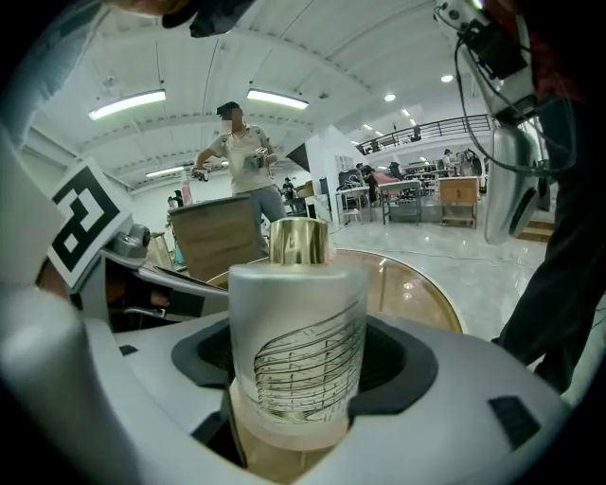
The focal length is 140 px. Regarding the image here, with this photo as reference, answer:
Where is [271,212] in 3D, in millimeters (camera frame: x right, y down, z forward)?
(-282, -248, 1297)

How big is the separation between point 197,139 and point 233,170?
131.10 inches

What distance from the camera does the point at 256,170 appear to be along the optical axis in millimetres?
1159

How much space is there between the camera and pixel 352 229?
2678mm

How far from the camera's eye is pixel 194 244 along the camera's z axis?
0.69 metres

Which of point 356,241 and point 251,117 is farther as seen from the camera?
point 251,117

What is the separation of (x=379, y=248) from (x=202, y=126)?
4.25 meters

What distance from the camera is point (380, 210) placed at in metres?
3.03

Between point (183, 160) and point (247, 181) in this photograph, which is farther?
point (183, 160)

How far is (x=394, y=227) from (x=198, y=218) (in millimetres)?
2721

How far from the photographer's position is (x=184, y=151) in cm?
305.0

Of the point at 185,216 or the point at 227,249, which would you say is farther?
the point at 227,249

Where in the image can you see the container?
[298, 332]

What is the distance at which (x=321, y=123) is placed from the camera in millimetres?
3341

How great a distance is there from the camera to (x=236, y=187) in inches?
47.52

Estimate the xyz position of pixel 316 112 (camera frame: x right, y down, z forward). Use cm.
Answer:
(37.1, -319.8, 291.9)

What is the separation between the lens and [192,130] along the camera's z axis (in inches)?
93.44

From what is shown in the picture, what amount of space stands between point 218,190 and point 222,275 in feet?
18.33
